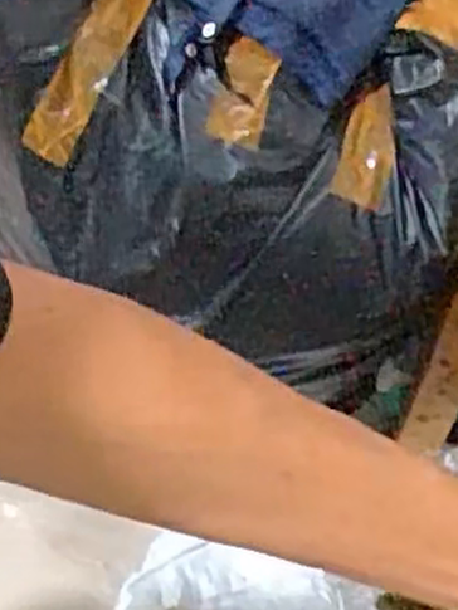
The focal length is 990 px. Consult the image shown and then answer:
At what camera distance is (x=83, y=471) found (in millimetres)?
339

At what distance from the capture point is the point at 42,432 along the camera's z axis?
0.324 metres

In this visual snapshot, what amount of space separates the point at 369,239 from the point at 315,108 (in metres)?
0.118

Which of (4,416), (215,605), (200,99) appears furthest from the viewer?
(215,605)

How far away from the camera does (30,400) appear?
315 mm

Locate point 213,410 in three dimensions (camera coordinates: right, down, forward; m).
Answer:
(-0.006, 0.034, 0.326)

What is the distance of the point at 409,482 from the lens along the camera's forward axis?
0.351 metres

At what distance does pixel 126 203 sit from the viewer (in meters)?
0.856

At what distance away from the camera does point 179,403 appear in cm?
32.1

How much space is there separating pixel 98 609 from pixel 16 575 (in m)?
0.123

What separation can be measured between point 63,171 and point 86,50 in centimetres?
11.0

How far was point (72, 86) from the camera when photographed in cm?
82.7

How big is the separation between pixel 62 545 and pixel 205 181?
72.1 cm

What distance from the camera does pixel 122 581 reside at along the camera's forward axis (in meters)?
1.330

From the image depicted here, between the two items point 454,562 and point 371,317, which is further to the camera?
point 371,317

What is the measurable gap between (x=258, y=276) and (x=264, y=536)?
1.701 feet

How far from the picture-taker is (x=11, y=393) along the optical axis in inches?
12.36

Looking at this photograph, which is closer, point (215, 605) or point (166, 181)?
point (166, 181)

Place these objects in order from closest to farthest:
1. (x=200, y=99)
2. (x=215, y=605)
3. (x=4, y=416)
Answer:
(x=4, y=416), (x=200, y=99), (x=215, y=605)

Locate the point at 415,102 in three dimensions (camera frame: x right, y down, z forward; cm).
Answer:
(15.2, -16.7, 82.4)

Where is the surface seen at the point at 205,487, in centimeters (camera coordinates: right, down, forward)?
(-0.8, 6.1, 34.0)

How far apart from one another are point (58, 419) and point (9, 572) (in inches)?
43.52

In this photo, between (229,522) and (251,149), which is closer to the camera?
(229,522)
